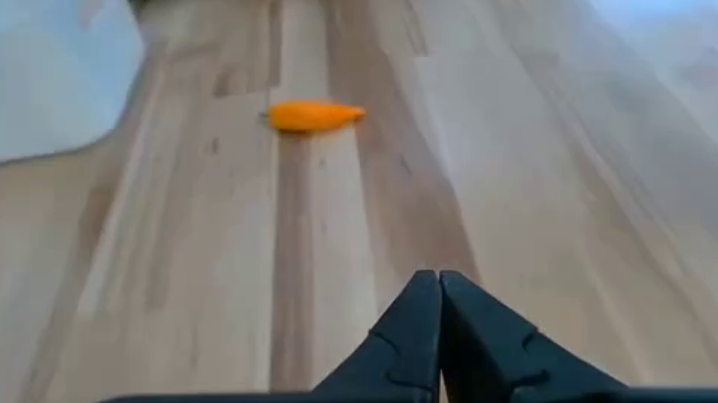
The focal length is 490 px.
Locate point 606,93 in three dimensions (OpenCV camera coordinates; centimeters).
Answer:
(14.0, -6.1, 26.5)

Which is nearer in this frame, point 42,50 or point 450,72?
point 42,50

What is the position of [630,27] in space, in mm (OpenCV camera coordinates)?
(179, -115, 306)

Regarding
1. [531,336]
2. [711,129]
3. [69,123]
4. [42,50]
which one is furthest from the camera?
[69,123]

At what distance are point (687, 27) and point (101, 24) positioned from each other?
14.42 inches

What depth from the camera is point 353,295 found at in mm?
203

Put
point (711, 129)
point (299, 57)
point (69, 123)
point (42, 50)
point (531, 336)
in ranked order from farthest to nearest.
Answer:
1. point (299, 57)
2. point (69, 123)
3. point (42, 50)
4. point (711, 129)
5. point (531, 336)

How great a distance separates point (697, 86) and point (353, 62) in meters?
0.207

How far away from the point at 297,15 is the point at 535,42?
0.184 metres

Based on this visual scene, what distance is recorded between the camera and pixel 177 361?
0.196m

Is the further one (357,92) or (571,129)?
(357,92)

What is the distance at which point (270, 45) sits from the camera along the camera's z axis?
357 mm

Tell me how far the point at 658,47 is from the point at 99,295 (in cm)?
33.8

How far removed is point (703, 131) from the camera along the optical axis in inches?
9.22

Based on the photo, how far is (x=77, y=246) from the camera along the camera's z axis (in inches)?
9.78

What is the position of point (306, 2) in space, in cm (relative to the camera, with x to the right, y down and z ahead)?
(-4.1, -16.0, 39.7)

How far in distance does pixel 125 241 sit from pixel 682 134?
284 millimetres

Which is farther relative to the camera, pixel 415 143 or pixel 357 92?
pixel 357 92

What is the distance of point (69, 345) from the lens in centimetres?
21.0

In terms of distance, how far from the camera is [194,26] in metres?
0.397

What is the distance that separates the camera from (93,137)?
30.2 centimetres

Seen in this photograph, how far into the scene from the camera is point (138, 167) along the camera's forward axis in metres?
0.285

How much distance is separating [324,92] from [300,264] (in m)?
0.131
